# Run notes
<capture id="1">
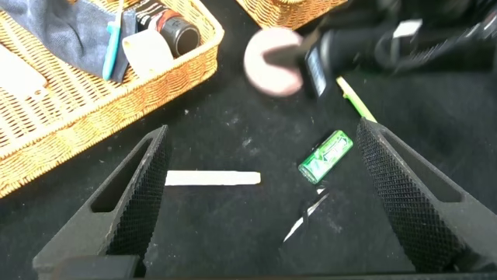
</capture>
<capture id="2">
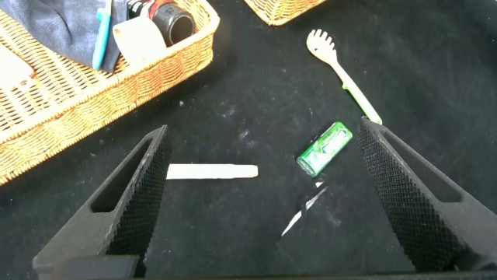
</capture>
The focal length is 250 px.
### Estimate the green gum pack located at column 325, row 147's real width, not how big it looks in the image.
0.030 m

